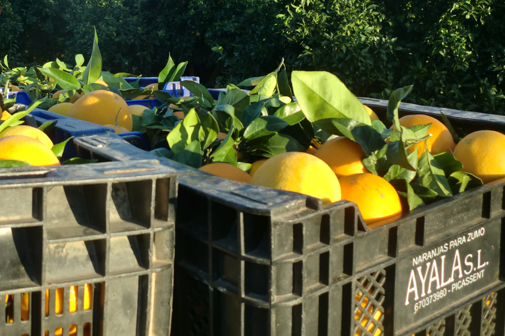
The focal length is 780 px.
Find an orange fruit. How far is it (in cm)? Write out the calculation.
Position in the image: (299, 175)
Endpoints: (259, 167), (340, 185)
Apparent size = sqrt((340 - 259)^2 + (185 - 167)^2) = 83 px
True size: about 7.6 cm
Depth = focal length * true size / apparent size = 780 * 7.6 / 83 = 71.4 cm
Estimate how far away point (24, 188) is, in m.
0.631
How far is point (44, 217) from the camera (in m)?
0.626
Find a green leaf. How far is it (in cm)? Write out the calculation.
Position in the image: (326, 97)
Endpoints: (292, 79), (370, 120)
Apparent size = sqrt((370 - 292)^2 + (120 - 79)^2) = 88 px
True size: about 9.1 cm
Depth = focal length * true size / apparent size = 780 * 9.1 / 88 = 80.7 cm
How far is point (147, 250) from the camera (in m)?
0.658
